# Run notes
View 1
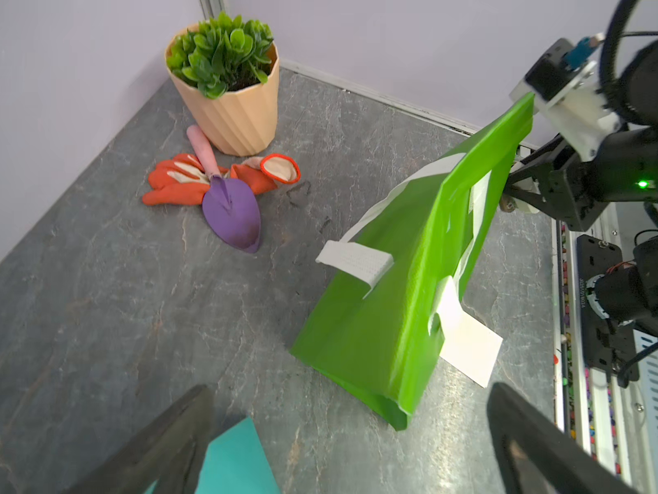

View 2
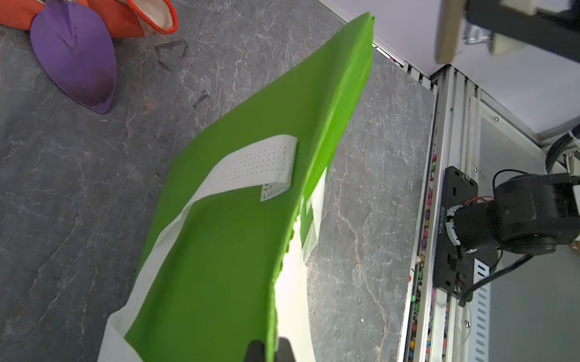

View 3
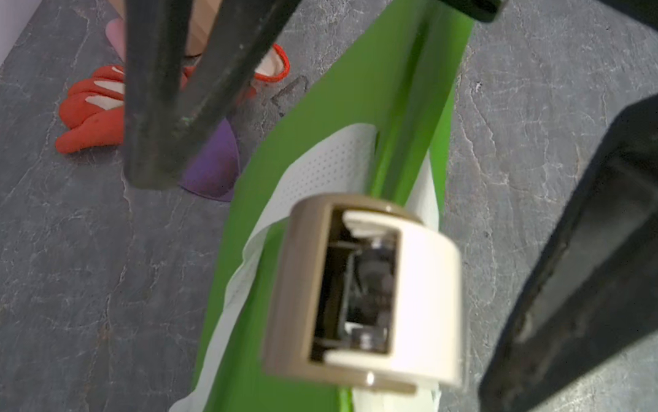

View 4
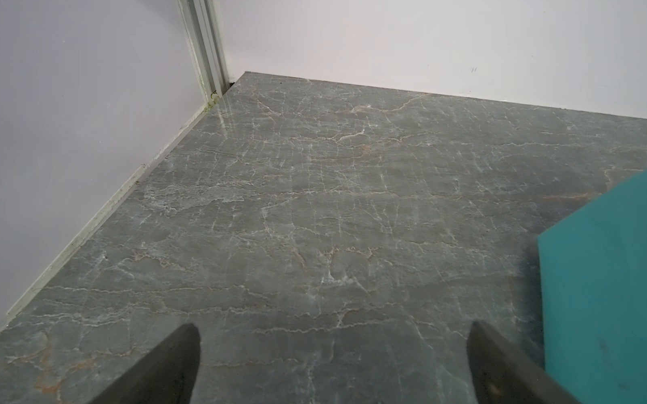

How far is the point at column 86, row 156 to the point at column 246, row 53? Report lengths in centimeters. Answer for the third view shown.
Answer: Around 33.9 centimetres.
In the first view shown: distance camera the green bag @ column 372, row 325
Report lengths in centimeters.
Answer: Around 15.9 centimetres.
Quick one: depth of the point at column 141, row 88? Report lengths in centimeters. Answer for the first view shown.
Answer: Around 46.1 centimetres.
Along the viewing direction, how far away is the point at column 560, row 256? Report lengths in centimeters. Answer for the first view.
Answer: Around 42.2 centimetres.
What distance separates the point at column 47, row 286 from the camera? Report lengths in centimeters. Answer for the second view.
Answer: Around 22.3 centimetres.
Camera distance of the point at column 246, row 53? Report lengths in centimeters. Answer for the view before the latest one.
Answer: Around 10.5 centimetres.
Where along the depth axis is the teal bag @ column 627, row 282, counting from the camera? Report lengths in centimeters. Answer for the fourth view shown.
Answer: Around 13.5 centimetres.
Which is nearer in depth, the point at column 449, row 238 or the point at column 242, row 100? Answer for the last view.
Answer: The point at column 449, row 238.
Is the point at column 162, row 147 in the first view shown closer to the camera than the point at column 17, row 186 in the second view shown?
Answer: No.
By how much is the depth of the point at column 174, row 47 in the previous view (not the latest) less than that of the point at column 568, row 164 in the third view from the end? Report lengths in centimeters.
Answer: 61.9 centimetres.
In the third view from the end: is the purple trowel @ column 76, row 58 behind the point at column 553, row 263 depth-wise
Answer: No.
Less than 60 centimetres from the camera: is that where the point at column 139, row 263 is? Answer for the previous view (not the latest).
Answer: Yes.
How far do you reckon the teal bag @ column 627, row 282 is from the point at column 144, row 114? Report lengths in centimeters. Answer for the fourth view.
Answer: Around 45.4 centimetres.
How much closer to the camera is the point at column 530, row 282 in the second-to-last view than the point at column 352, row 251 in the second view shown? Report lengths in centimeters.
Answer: 29.3 centimetres.
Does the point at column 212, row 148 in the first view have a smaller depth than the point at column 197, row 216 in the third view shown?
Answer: No.
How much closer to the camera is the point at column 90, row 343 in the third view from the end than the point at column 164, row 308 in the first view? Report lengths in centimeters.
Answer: 12.5 centimetres.
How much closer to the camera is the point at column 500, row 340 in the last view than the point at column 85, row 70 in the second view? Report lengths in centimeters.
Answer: 18.4 centimetres.
